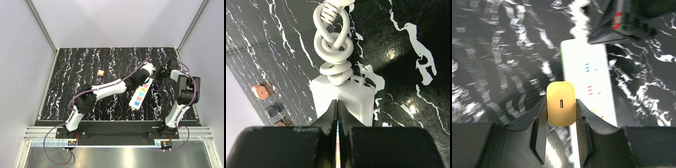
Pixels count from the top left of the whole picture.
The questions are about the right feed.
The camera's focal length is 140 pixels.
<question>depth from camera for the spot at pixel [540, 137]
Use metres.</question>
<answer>0.094</answer>
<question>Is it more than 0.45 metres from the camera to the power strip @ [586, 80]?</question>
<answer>no</answer>
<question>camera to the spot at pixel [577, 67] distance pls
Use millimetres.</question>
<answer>251</answer>
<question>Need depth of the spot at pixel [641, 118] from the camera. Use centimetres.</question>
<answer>25.3</answer>
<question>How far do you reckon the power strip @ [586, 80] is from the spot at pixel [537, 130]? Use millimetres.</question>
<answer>177</answer>
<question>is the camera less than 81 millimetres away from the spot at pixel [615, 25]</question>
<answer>no</answer>
